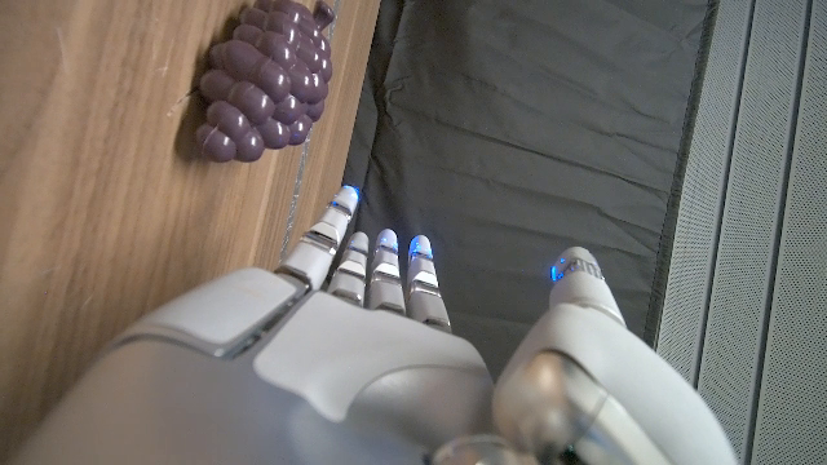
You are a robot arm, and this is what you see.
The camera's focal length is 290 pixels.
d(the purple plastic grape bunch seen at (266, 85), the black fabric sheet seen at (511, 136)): 61.3 cm.
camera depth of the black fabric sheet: 67.4 cm.
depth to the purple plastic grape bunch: 16.1 cm.
